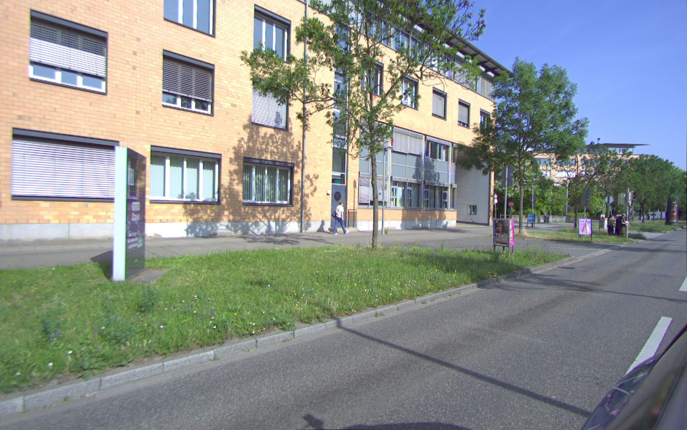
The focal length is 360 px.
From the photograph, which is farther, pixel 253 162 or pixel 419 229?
pixel 419 229

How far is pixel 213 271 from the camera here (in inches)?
290

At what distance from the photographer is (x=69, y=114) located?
11.5 meters

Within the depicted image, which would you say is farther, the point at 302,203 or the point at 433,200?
the point at 433,200

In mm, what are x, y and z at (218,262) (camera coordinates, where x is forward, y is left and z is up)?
(8319, 2828, -1169)

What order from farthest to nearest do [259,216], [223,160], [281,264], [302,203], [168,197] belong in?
[302,203], [259,216], [223,160], [168,197], [281,264]

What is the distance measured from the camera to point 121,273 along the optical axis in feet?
20.8

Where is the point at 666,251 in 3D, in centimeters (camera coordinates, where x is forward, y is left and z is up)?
(1522, -1401, -165)

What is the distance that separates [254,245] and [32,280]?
638 cm

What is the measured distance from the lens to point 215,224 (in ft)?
48.8

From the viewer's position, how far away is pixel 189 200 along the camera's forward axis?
14334 mm

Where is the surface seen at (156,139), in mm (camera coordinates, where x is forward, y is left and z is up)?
(13283, 6811, 2581)

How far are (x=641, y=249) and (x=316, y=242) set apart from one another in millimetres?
14396

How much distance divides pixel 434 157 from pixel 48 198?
73.4 ft

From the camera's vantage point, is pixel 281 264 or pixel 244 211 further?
pixel 244 211

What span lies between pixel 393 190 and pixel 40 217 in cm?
1799

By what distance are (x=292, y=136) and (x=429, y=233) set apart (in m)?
9.24

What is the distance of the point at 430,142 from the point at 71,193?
24.9m

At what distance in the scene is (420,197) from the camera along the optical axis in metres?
25.1

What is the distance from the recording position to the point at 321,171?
18.7 meters

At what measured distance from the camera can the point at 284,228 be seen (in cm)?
1723

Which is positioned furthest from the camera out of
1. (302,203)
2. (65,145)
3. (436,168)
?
(436,168)

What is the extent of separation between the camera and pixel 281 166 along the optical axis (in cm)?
1742
